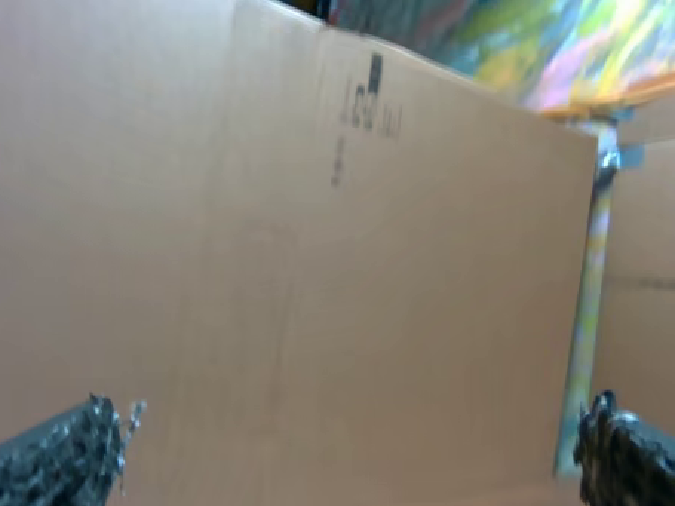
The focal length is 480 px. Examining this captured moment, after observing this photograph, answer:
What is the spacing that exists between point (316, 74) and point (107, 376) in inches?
19.61

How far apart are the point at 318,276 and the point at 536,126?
1.816 ft

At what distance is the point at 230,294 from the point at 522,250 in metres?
0.582

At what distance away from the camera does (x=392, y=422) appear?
2.644 feet

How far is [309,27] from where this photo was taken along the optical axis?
0.703 meters

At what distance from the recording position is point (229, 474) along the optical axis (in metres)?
0.675

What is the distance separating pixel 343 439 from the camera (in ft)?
2.499

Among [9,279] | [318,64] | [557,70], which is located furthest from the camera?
[557,70]

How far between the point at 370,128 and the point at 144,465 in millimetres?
573

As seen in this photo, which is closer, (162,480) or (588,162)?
(162,480)

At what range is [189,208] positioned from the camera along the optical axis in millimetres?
638

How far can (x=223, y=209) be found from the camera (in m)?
0.659

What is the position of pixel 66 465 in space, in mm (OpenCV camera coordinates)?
(-45, 35, 81)

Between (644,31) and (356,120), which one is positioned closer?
(356,120)

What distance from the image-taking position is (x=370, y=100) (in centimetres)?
75.9

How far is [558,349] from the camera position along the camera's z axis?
99.8cm

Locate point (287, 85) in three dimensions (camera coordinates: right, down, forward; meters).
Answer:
(-0.072, -0.240, 0.692)

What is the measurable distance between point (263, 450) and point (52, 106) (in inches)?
20.56

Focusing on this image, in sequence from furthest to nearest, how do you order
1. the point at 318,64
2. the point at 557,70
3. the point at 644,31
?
the point at 557,70 → the point at 644,31 → the point at 318,64

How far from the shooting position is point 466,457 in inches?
34.91

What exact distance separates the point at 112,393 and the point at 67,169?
275 mm

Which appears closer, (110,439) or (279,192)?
(110,439)

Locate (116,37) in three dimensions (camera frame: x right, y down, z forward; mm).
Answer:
(-267, -260, 588)
